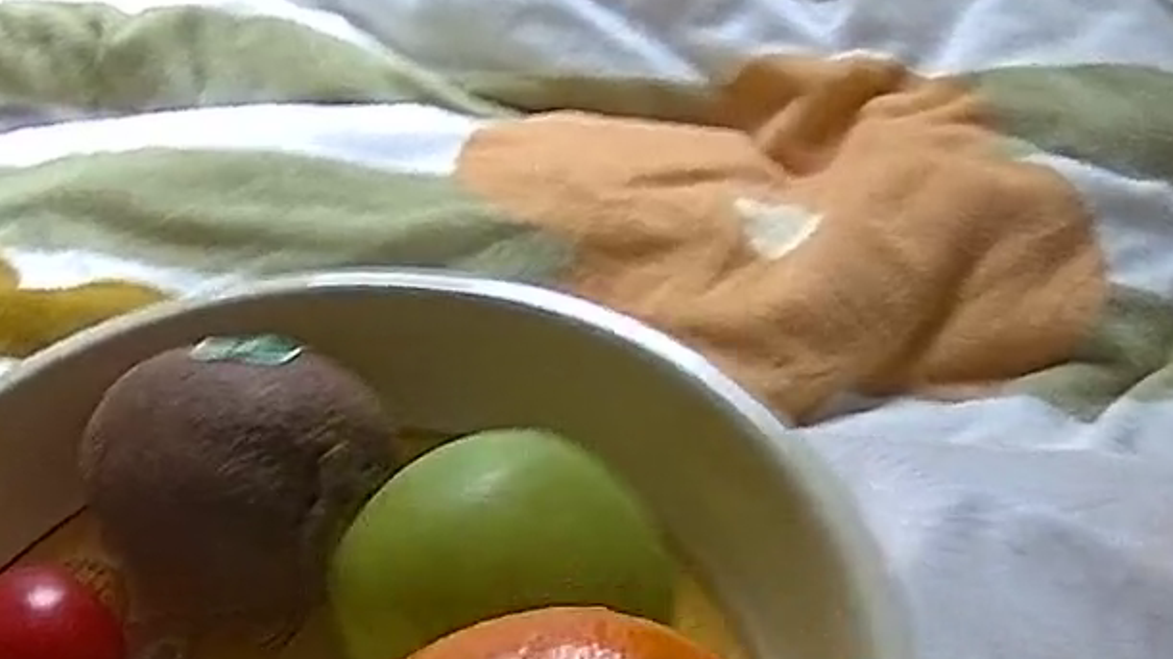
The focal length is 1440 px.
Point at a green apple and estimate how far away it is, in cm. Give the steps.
Location: (496, 525)
Edge pixels: (329, 578), (648, 510)
Span in pixels = √((648 − 329)² + (578 − 510)²) = 326 px
Real span ≈ 4.9 cm
Distance = focal length × real span ÷ span in pixels = 1440 × 4.9 ÷ 326 = 21.6 cm
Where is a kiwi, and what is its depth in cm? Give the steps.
Location: (229, 456)
Edge pixels: (148, 608), (296, 345)
Span in pixels = √((296 − 148)² + (608 − 345)²) = 302 px
Real span ≈ 5.4 cm
Distance = focal length × real span ÷ span in pixels = 1440 × 5.4 ÷ 302 = 25.7 cm
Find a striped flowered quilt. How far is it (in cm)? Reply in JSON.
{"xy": [1028, 64], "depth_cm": 62.7}
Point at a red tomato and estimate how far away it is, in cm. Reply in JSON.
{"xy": [37, 636], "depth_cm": 23.1}
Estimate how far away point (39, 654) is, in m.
0.231
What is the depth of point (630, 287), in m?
0.575
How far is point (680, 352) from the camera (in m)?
0.253
